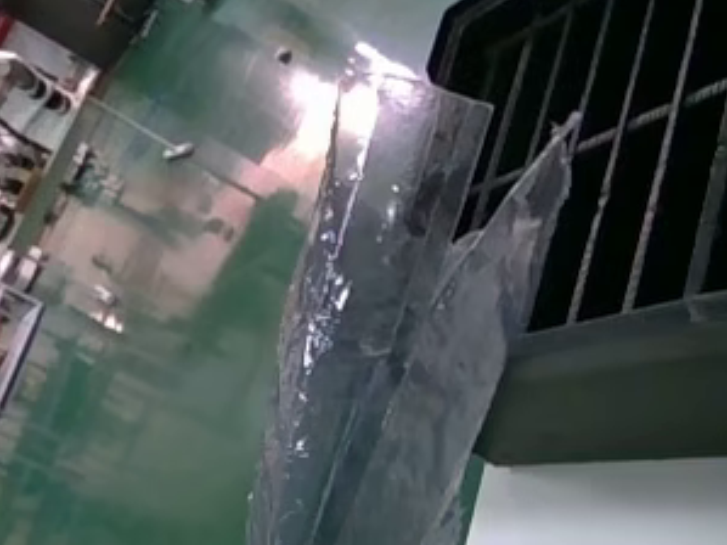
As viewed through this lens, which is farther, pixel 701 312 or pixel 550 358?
pixel 550 358

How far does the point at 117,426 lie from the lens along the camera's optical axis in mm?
4140

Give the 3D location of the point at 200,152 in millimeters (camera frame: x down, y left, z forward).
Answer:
(-635, 869, 5075)

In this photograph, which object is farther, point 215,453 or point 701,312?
point 215,453

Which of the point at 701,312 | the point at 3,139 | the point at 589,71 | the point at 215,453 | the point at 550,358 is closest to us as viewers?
the point at 701,312

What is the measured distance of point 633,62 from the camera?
2.096 ft

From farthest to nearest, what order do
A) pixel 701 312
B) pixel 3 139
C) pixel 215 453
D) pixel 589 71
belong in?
pixel 3 139
pixel 215 453
pixel 589 71
pixel 701 312

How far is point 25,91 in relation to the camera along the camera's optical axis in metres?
4.703

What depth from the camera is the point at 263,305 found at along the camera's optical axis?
3426 millimetres

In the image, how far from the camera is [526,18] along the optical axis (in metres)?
0.738

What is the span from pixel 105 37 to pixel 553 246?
298.11 inches

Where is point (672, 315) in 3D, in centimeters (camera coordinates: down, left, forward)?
(2.0, -13.6, 44.8)

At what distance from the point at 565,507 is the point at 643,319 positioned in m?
0.233

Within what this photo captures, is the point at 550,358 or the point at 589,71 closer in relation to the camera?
the point at 550,358

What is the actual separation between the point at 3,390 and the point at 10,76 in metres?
2.352

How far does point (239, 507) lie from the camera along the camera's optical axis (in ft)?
9.357

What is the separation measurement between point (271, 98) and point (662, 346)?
418.4cm

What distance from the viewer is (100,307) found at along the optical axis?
17.492ft

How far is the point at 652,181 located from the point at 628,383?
130mm

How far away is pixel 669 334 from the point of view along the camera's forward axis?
0.448 meters

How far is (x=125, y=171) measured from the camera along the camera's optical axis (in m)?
6.403

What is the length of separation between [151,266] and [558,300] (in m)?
4.458

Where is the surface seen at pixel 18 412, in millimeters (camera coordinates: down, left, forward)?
(896, 2223, 5895)
